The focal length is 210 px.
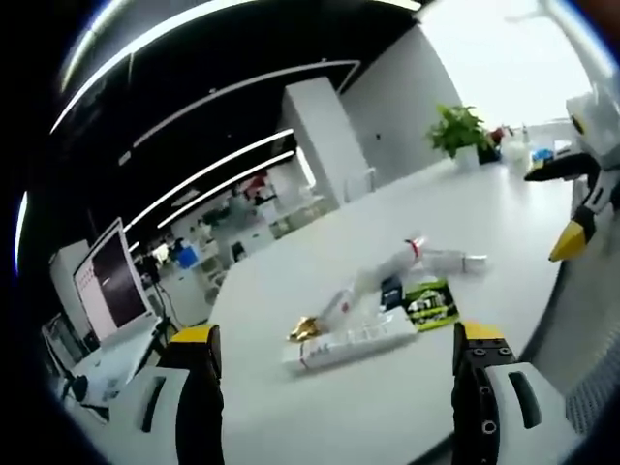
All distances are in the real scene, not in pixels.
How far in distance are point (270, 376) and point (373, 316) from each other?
7.46 inches

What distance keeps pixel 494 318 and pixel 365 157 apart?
3613 millimetres

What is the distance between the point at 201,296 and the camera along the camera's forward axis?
2.165 meters

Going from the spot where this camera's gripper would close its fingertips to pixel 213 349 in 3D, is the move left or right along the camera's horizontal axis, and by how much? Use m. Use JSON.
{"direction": "left", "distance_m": 0.056}

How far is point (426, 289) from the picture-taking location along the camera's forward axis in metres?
0.293

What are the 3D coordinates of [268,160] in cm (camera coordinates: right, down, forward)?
(-143.7, -182.9, 440.1)

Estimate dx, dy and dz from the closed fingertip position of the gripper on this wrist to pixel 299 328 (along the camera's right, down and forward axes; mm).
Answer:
(-53, 113, 219)

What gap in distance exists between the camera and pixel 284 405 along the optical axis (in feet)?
0.648

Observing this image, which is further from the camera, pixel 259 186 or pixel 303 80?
pixel 259 186

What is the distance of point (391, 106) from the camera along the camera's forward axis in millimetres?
2377

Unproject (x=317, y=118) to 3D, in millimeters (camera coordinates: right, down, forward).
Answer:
(-181, -1650, 2480)

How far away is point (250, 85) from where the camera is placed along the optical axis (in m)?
2.058

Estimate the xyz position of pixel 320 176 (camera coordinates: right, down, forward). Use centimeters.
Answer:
(-14.9, -90.6, 291.5)

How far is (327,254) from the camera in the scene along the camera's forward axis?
2.102ft

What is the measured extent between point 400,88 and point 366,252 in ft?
8.787

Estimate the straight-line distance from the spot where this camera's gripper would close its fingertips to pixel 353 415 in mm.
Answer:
147

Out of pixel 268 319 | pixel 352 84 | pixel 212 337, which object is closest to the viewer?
pixel 212 337

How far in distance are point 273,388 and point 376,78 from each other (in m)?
3.330

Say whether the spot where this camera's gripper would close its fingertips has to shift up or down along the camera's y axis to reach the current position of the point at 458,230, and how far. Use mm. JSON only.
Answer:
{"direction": "up", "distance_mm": 71}

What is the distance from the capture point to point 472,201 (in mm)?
518

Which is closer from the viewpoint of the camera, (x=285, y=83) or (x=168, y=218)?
(x=285, y=83)

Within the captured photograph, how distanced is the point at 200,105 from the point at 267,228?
1.935m

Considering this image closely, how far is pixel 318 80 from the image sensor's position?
2328 mm

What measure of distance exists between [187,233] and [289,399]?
515.7 centimetres

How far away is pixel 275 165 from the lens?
4.489 metres

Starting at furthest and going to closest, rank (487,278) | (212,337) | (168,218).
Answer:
(168,218)
(487,278)
(212,337)

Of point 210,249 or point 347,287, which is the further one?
point 210,249
